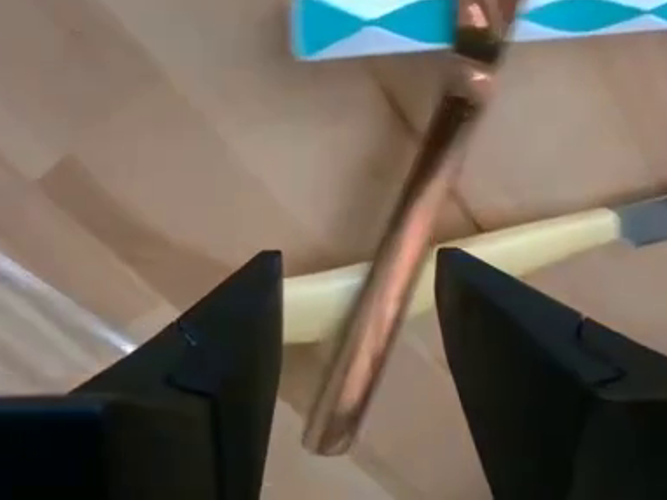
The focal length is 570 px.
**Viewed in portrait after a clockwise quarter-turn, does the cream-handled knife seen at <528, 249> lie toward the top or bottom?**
bottom

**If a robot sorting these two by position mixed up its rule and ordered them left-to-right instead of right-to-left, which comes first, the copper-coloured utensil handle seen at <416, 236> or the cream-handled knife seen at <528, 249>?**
the copper-coloured utensil handle

